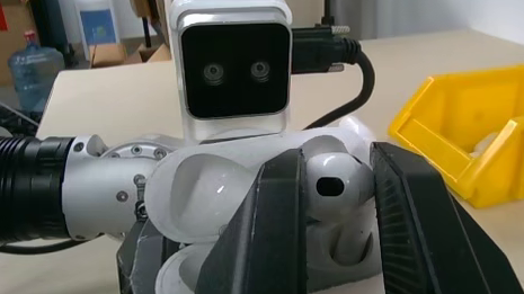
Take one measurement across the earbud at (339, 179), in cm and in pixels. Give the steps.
Physical span ≈ 1.5 cm
Edges: (339, 152), (339, 221)
Apparent span = 221 - 152 = 69 px
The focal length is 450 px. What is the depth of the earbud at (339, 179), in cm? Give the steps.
Distance from the camera = focal length · physical span / apparent span = 450 · 1.5 / 69 = 9.8 cm
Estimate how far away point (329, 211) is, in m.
0.095
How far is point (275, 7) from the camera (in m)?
0.169
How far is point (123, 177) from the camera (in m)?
0.220
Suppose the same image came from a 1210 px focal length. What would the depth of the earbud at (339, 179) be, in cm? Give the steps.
Distance from the camera = focal length · physical span / apparent span = 1210 · 1.5 / 69 = 26.3 cm
